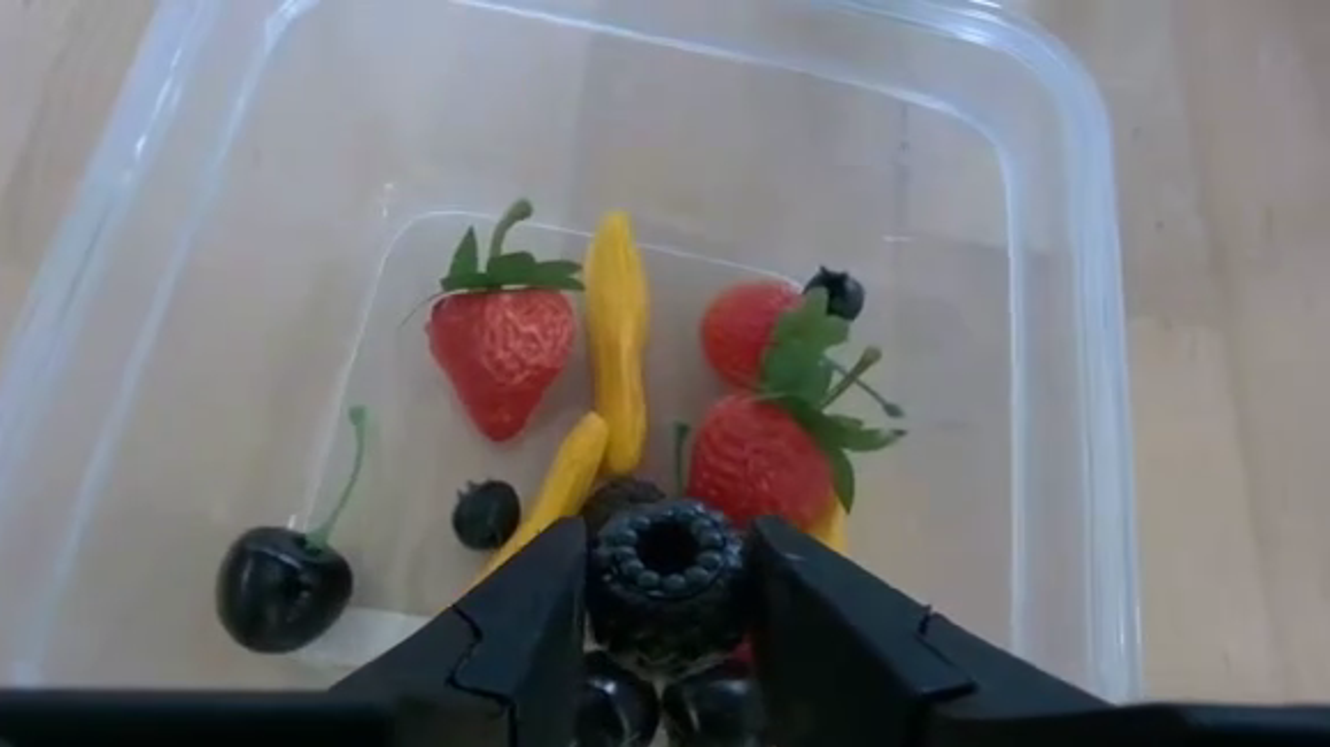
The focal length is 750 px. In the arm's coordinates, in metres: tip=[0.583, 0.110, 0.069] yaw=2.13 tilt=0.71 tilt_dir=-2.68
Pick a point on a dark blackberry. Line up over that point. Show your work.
Dark blackberry: pixel (669, 571)
Going straight down, the gripper lands at: (670, 551)
Error right in the image ≈ -0.001 m
Error up in the image ≈ -0.004 m
Image right, in the arm's axes = (cos(yaw), sin(yaw)) = (cos(2.13), sin(2.13)) = (-0.531, 0.848)
Image up, in the arm's axes = (-sin(yaw), cos(yaw)) = (-0.848, -0.531)
Move = error right × image right + error up × image up = -0.001 × (-0.531, 0.848) + (-0.004) × (-0.848, -0.531) = (0.004, 0.001) m
Target = tip + move = (0.583, 0.110) + (0.004, 0.001) = (0.587, 0.111) m
Length of the move = √(0.004² + 0.001²) = 0.004 m
Lined up to begin with (within 0.02 m)? 0.004 < 0.02, so yes
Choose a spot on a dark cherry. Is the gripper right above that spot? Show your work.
Dark cherry: pixel (283, 584)
Going straight down, the gripper lands at: (670, 551)
Error right in the image ≈ -0.069 m
Error up in the image ≈ 0.001 m
Image right, in the arm's axes = (cos(yaw), sin(yaw)) = (cos(2.13), sin(2.13)) = (-0.531, 0.848)
Image up, in the arm's axes = (-sin(yaw), cos(yaw)) = (-0.848, -0.531)
Move = error right × image right + error up × image up = -0.069 × (-0.531, 0.848) + 0.001 × (-0.848, -0.531) = (0.036, -0.059) m
Target = tip + move = (0.583, 0.110) + (0.036, -0.059) = (0.619, 0.051) m
Length of the move = √(0.036² + (-0.059)²) = 0.069 m
Lined up (within 0.02 m)? 0.069 ≥ 0.02, so no
